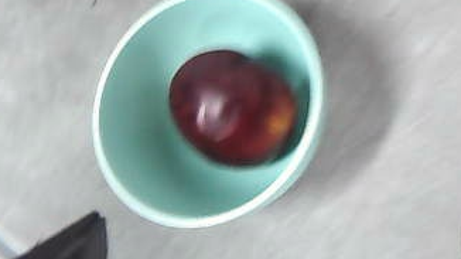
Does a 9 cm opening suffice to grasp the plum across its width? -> Yes
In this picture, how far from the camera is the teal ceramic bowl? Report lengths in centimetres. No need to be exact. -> Around 34 cm
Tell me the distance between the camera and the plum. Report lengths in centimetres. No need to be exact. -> Around 30 cm
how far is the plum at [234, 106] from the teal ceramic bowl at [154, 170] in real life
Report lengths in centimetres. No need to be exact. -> Around 7 cm
